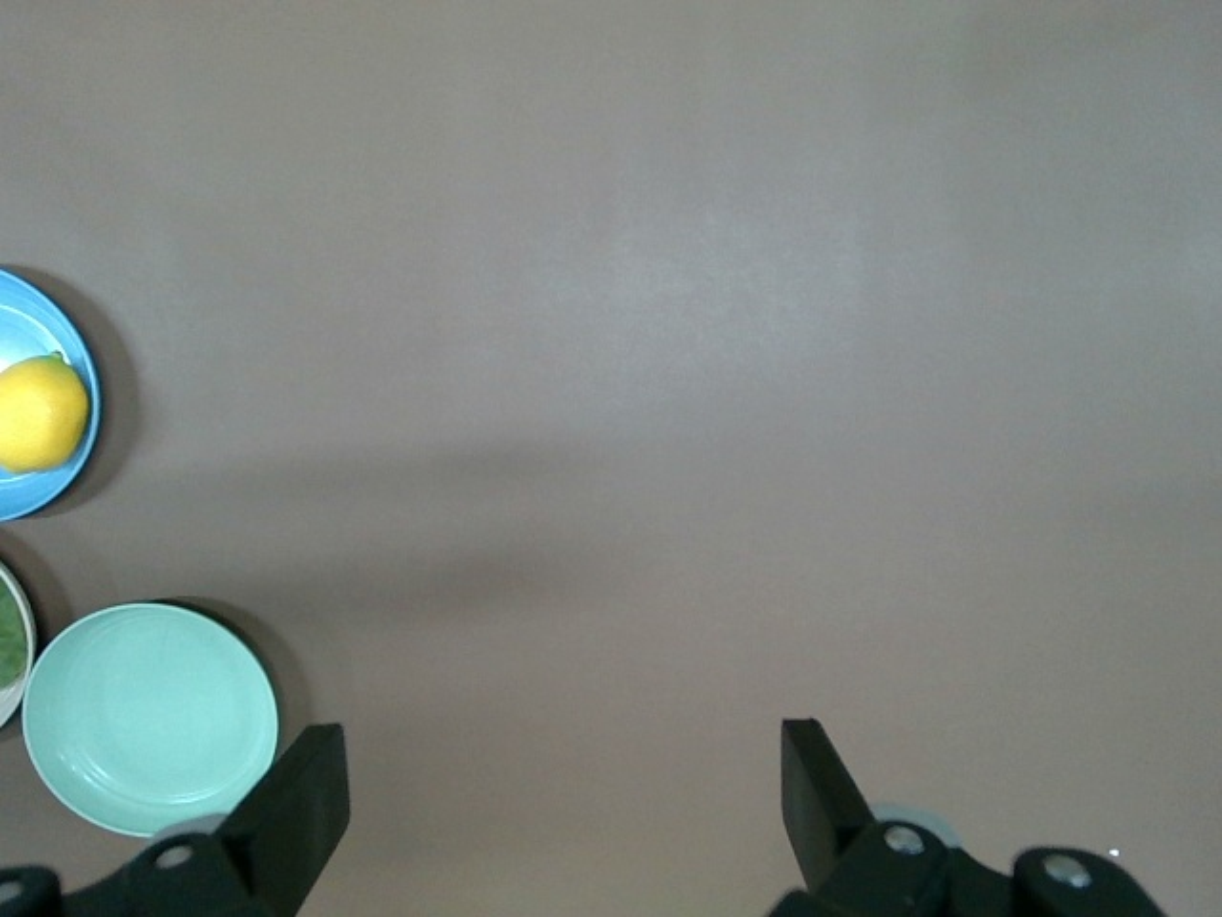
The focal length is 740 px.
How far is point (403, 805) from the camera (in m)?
0.64
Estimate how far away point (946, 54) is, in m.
0.56
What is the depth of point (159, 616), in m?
0.59
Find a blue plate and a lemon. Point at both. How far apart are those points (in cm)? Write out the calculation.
Blue plate: pixel (35, 329), depth ≈ 55.1 cm
Lemon: pixel (44, 400), depth ≈ 52.6 cm
Gap across the image ≈ 6.1 cm
Depth gap = 55.1 - 52.6 = 2.5 cm
Distance = √(gap across the image² + depth gap²) = √(6.1² + 2.5²) = 6.6 cm
